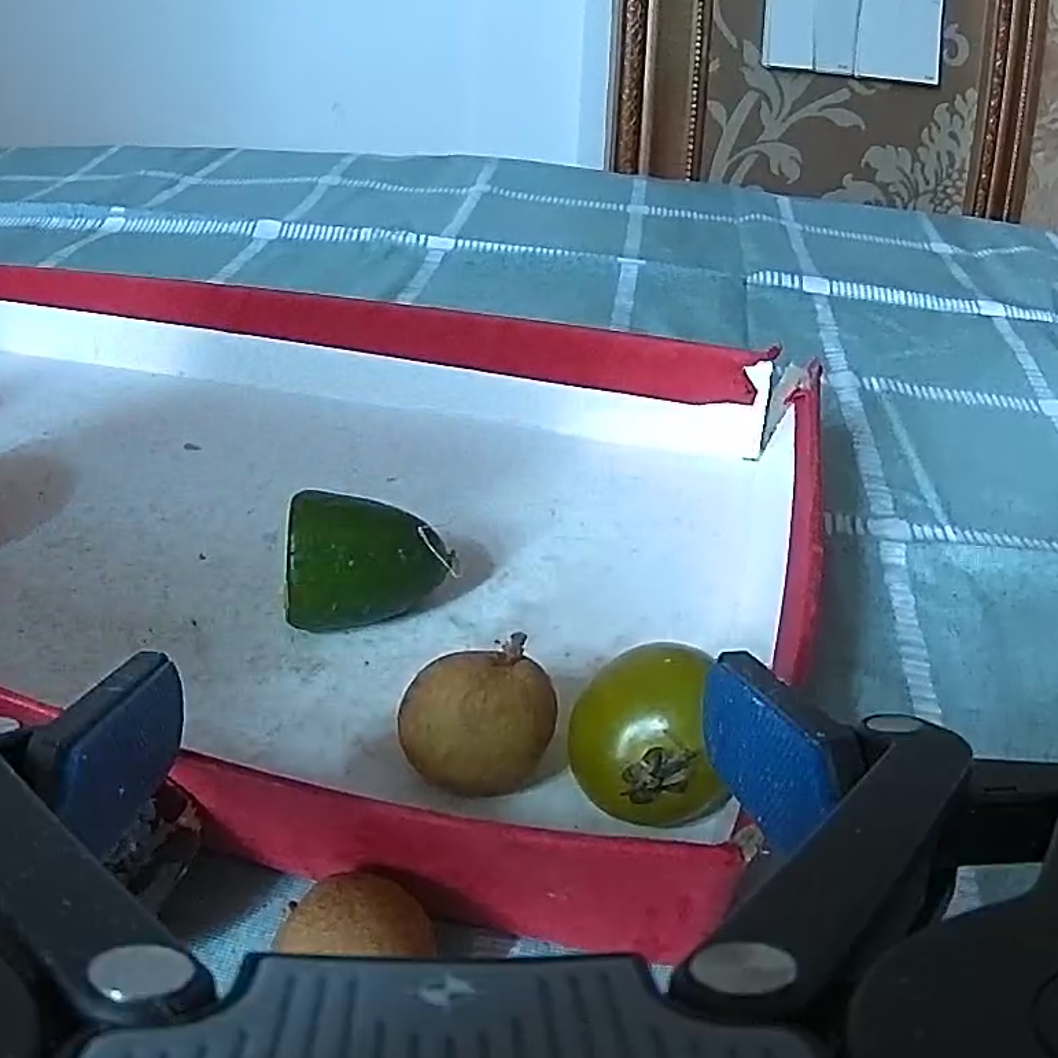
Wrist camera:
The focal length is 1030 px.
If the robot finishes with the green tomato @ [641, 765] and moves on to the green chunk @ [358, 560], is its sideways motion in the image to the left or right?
left

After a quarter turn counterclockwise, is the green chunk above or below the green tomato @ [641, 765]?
below

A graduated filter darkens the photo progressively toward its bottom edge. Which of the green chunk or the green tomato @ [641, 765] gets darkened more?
the green tomato

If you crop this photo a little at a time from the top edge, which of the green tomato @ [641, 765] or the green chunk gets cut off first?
the green chunk

